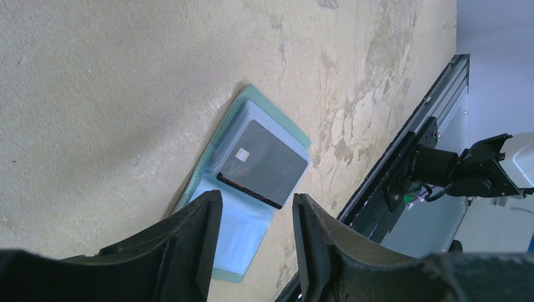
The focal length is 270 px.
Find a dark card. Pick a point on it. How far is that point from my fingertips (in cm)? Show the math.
Where the fingertips would meet: at (256, 197), depth ≈ 14.8 cm
Dark card: at (264, 167), depth ≈ 23.2 cm
Ahead = object depth - fingertip depth = 23.2 - 14.8 = 8.4 cm
Right of the fingertips ≈ 0.2 cm
Down from the fingertips ≈ -1.2 cm
Distance = √(ahead² + right² + down²) = √(8.4² + 0.2² + (-1.2)²) = 8.5 cm
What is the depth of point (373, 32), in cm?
33.5
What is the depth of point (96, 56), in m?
0.154
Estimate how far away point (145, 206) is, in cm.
19.1
